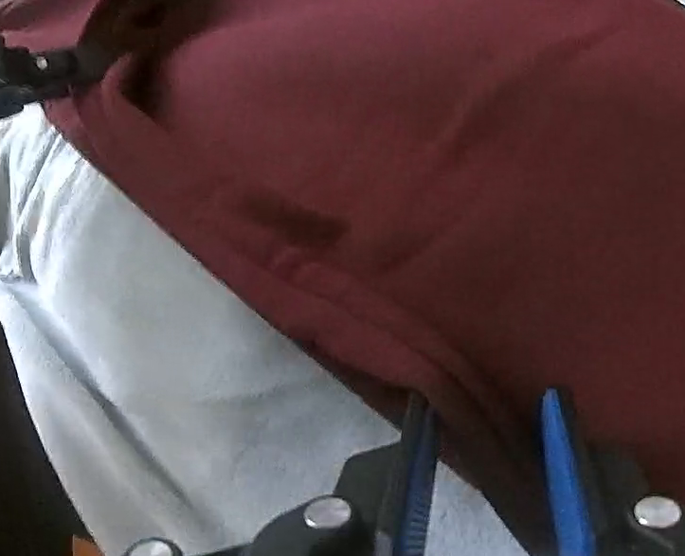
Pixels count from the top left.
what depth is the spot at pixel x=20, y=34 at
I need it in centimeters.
I'd estimate 37.0 centimeters.
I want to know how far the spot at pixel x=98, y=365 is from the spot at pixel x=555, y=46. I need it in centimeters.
About 24.1 centimeters.
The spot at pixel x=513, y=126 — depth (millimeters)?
174 millimeters.
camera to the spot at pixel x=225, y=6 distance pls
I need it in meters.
0.265 meters or so.
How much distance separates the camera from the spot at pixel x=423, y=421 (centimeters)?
It's 11.1 centimeters away.
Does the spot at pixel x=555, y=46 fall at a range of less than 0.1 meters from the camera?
No.
